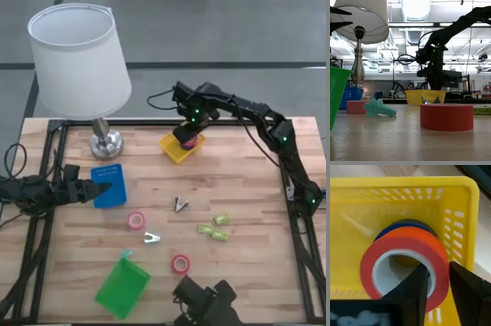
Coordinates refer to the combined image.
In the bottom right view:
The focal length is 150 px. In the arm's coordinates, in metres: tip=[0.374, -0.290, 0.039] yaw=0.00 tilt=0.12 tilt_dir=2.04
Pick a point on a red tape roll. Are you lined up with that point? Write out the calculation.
Red tape roll: pixel (420, 241)
Spot straight below the gripper: (441, 269)
Offset right in the image: about -0.014 m
Offset up in the image: about 0.026 m
Image right, in the arm's axes = (cos(yaw), sin(yaw)) = (cos(0.00), sin(0.00)) = (1.000, 0.000)
Image up, in the arm's axes = (-sin(yaw), cos(yaw)) = (0.000, 1.000)
Move = offset right * image right + offset up * image up = -0.014 * (1.000, 0.000) + 0.026 * (0.000, 1.000) = (-0.014, 0.026) m
New position = tip + move = (0.374, -0.290) + (-0.014, 0.026) = (0.360, -0.264) m
Distance to move = sqrt((-0.014)^2 + 0.026^2) = 0.030 m
Lined up (within 0.02 m)? 0.030 >= 0.02, so no
